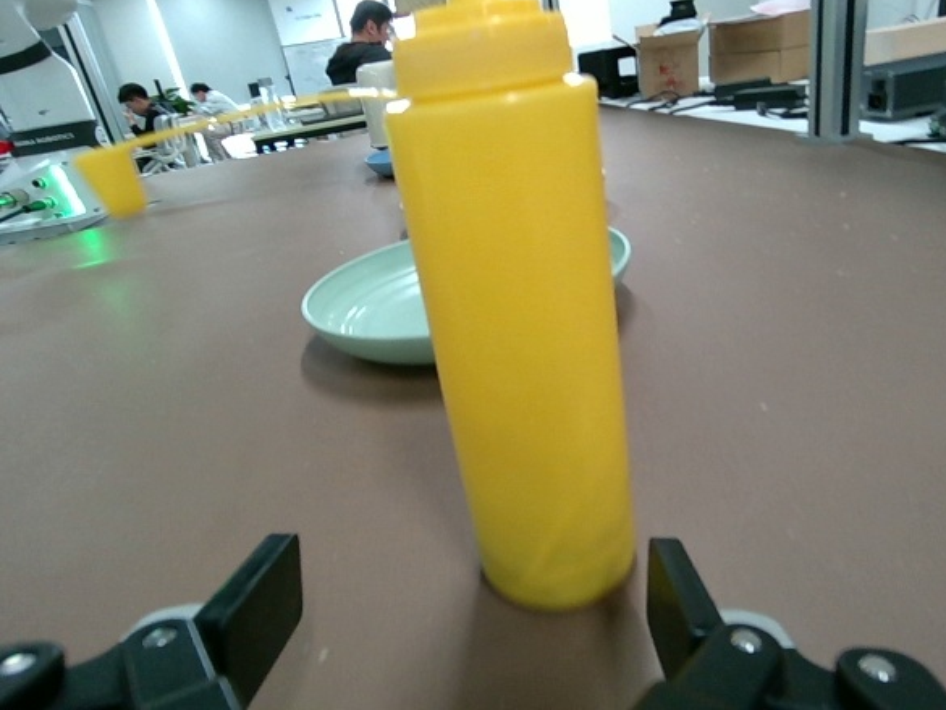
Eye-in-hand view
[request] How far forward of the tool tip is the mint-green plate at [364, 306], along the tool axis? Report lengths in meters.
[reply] Approx. 0.254 m
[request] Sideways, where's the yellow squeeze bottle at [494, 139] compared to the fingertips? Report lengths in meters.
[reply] 0.005 m to the right
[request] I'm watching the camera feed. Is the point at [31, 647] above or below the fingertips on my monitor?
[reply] Below
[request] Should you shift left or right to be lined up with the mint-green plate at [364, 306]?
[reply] Left
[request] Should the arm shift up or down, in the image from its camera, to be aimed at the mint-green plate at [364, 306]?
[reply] Up
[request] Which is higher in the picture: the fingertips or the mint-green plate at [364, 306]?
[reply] The mint-green plate at [364, 306]
